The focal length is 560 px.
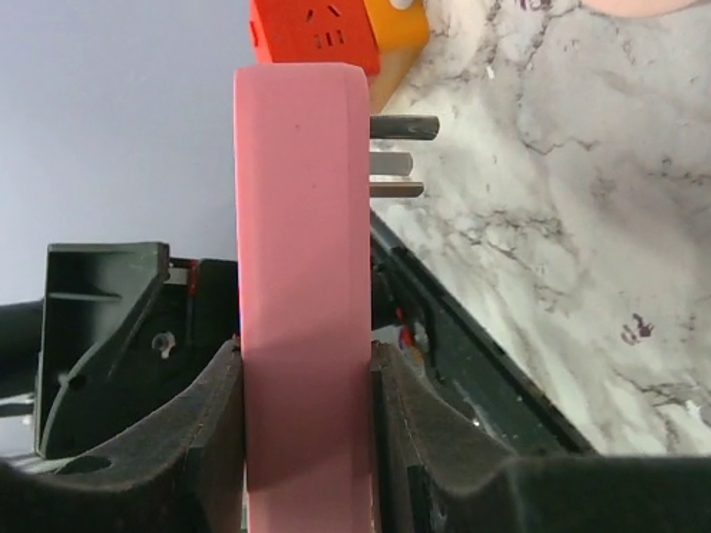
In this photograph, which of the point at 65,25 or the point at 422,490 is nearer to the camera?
the point at 422,490

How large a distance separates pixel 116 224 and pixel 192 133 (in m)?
0.166

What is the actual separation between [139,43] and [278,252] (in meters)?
0.681

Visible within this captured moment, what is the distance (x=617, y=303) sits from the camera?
22.4cm

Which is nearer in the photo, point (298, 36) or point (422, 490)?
point (422, 490)

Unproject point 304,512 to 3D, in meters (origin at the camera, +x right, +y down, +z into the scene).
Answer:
(-0.012, 0.058, 0.130)

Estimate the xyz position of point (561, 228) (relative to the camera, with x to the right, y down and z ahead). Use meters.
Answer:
(0.090, -0.017, 0.248)

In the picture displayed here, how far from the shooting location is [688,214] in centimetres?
17.3

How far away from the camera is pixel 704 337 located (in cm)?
18.3

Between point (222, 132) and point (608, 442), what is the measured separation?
640 mm

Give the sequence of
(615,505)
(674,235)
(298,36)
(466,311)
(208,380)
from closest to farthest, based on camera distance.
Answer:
(615,505) < (208,380) < (674,235) < (298,36) < (466,311)

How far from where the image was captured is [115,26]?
0.680 m

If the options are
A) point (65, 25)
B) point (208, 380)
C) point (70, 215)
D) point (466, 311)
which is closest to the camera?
point (208, 380)

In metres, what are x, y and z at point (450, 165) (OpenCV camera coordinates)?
(0.059, -0.062, 0.351)

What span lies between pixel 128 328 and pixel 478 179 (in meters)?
0.198

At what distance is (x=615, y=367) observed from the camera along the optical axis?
0.787 ft

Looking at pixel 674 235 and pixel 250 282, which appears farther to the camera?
pixel 674 235

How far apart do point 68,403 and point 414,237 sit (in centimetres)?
30.5

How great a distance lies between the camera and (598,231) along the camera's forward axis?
0.729 feet

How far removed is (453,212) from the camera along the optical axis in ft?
1.221

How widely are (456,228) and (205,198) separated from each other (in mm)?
509

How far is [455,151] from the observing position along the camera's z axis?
1.103ft

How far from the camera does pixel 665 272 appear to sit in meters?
0.192
